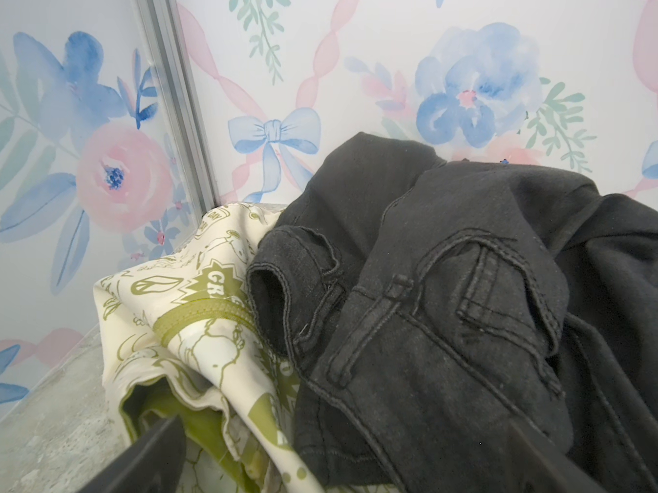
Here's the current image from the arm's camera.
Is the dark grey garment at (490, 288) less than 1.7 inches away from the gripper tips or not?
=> No
